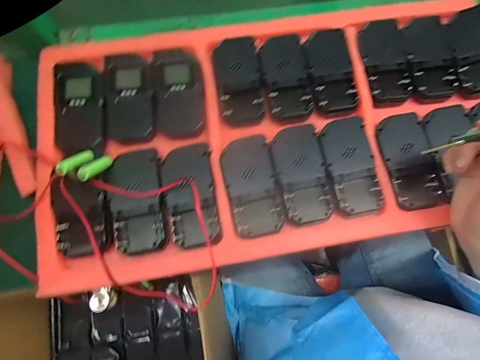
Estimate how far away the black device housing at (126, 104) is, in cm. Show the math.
Opposite edges: (128, 55), (130, 142)
Real size: about 10.7 cm
Apparent size = sqrt((130 - 128)^2 + (142 - 55)^2) = 87 px
Focal length: about 260 px
Distance from the camera = focal length * real size / apparent size = 260 * 10.7 / 87 = 32.0 cm
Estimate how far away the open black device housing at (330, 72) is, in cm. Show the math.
Opposite edges: (323, 30), (340, 114)
Real size: about 11.0 cm
Apparent size = sqrt((340 - 323)^2 + (114 - 30)^2) = 86 px
Distance from the camera = focal length * real size / apparent size = 260 * 11.0 / 86 = 33.3 cm
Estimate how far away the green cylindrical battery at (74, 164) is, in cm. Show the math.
Opposite edges: (55, 171), (94, 154)
Real size: about 4.4 cm
Apparent size = sqrt((94 - 55)^2 + (171 - 154)^2) = 43 px
Distance from the camera = focal length * real size / apparent size = 260 * 4.4 / 43 = 26.6 cm
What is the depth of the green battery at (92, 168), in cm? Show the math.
Opposite edges: (76, 177), (112, 159)
Real size: about 4.3 cm
Apparent size = sqrt((112 - 76)^2 + (177 - 159)^2) = 40 px
Distance from the camera = focal length * real size / apparent size = 260 * 4.3 / 40 = 27.9 cm
